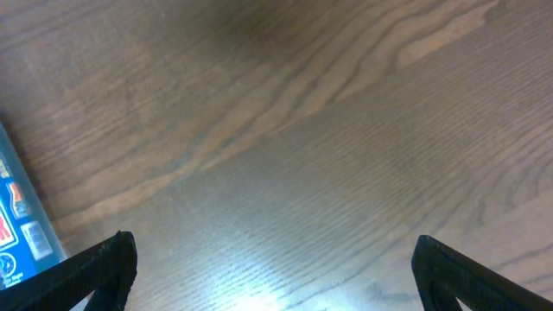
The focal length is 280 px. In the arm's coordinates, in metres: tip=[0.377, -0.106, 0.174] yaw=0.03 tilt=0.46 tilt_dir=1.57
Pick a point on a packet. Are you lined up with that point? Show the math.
Packet: pixel (17, 217)
Spot straight below the gripper: (271, 194)
Gap right in the picture ≈ -0.231 m
Gap up in the picture ≈ -0.020 m
Picture right, in the arm's axes = (cos(yaw), sin(yaw)) = (cos(0.03), sin(0.03)) = (1.000, 0.030)
Picture up, in the arm's axes = (-sin(yaw), cos(yaw)) = (-0.030, 1.000)
Move = gap right × picture right + gap up × picture up = -0.231 × (1.000, 0.030) + (-0.020) × (-0.030, 1.000) = (-0.230, -0.027) m
Goal = tip + move = (0.377, -0.106) + (-0.230, -0.027) = (0.147, -0.133) m
Length of the move = √((-0.230)² + (-0.027)²) = 0.232 m
Lined up (within 0.02 m)? 0.232 ≥ 0.02, so no
